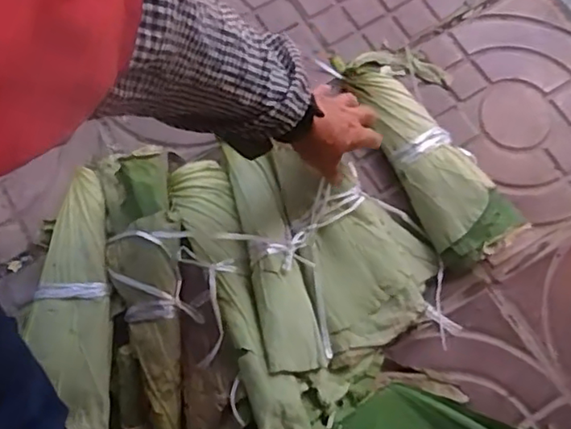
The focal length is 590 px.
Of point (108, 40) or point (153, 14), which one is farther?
point (153, 14)

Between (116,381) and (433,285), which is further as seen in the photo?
(433,285)

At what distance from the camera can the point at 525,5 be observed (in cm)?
86.4

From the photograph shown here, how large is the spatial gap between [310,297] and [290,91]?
25.7 centimetres

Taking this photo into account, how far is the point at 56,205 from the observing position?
2.377ft

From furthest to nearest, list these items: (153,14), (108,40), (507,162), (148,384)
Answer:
(507,162), (148,384), (153,14), (108,40)

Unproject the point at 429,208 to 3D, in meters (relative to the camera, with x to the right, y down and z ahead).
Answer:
(0.169, -0.007, 0.730)

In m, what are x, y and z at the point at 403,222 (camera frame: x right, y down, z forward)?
(0.141, 0.011, 0.747)

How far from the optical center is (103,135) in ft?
2.51

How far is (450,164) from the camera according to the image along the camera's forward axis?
73.3 cm

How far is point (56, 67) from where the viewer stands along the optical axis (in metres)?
0.25

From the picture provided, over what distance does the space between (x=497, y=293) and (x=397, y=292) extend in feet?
0.46

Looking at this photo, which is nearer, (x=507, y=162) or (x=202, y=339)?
(x=202, y=339)

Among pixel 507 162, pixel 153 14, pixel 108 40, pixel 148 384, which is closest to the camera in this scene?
pixel 108 40

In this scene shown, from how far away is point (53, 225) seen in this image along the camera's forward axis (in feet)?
2.35

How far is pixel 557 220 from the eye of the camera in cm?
78.4

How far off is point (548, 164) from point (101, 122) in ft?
1.90

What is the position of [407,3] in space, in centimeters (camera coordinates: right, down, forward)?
(16.6, -29.0, 85.1)

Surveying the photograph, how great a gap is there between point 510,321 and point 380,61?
369 mm

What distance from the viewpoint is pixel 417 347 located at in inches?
28.17

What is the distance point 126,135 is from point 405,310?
1.351 ft

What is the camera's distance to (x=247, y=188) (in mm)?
685

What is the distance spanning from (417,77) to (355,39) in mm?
98
